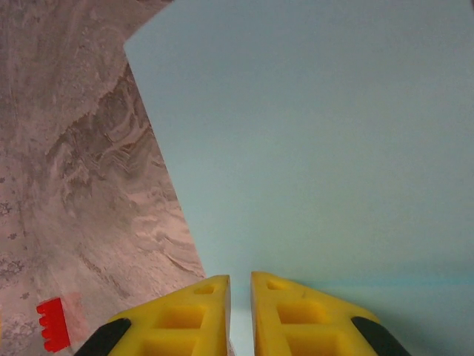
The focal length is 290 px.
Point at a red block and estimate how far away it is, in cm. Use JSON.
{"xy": [55, 334], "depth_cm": 37.2}
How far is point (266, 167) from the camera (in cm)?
8.7
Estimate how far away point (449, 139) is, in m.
0.06
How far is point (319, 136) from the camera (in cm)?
7.8
